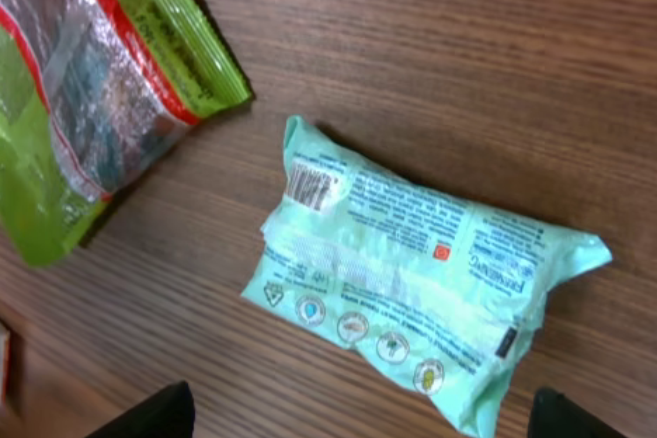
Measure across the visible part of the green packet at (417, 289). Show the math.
Real size: about 11.0 cm
Edge pixels: (262, 227), (532, 336)
Apparent size = sqrt((532 - 262)^2 + (336 - 227)^2) = 291 px
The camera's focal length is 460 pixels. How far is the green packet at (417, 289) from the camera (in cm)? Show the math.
Depth = focal length * real size / apparent size = 460 * 11.0 / 291 = 17.4 cm
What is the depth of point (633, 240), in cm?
15.9
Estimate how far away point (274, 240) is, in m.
0.183
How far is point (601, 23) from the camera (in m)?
0.149
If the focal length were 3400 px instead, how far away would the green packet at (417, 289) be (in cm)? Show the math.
Depth = focal length * real size / apparent size = 3400 * 11.0 / 291 = 128.5 cm
